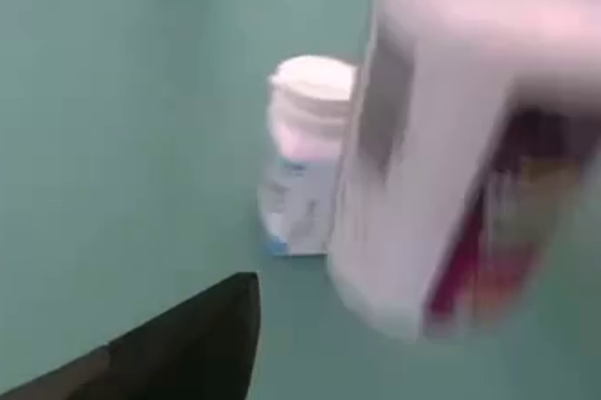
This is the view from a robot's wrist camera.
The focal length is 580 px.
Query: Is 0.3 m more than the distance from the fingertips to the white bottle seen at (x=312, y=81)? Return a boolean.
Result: true
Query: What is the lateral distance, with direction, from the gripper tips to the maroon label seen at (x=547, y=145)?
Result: 2.4 cm right
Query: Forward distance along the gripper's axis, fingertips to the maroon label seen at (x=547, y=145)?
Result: about 2.0 cm
